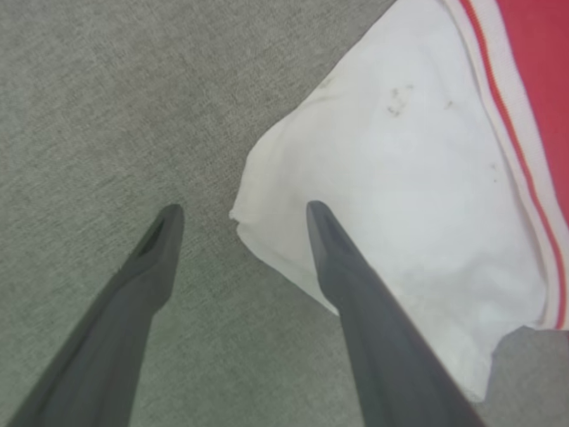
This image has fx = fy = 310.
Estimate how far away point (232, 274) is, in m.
0.117
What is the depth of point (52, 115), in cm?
11.6
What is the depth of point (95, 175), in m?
0.116
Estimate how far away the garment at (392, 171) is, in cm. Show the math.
Real size ≈ 13.2 cm
Edges: (313, 92), (540, 317)
Size in the image = √((540 - 313)² + (317 - 92)²) = 320 px
Distance = focal length · real size / size in the image = 310 · 13.2 / 320 = 12.8 cm
